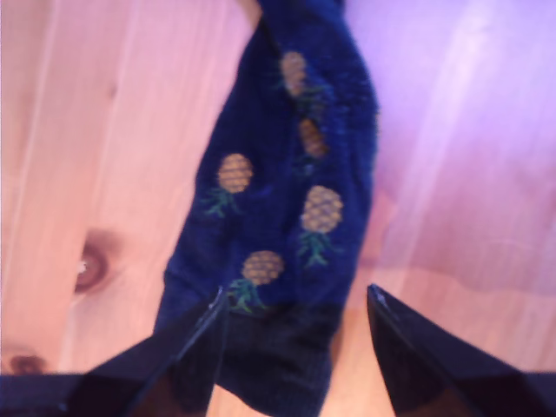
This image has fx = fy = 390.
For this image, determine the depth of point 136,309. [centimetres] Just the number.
18.6

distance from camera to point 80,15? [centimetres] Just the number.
18.9

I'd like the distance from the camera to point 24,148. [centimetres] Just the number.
20.3

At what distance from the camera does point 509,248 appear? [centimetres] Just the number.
13.7

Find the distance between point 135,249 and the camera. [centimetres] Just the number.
18.5

